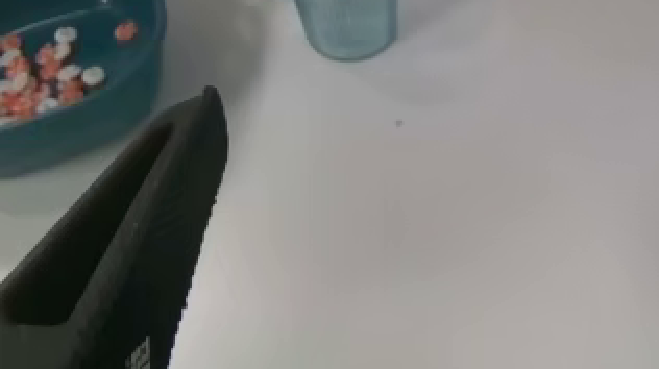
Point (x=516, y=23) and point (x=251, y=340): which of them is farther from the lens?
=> point (x=516, y=23)
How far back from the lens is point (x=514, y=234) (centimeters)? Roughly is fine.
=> about 42 cm
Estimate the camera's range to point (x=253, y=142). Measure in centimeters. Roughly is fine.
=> about 48 cm
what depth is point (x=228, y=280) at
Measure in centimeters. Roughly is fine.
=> about 43 cm
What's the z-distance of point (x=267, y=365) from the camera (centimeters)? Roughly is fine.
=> about 40 cm
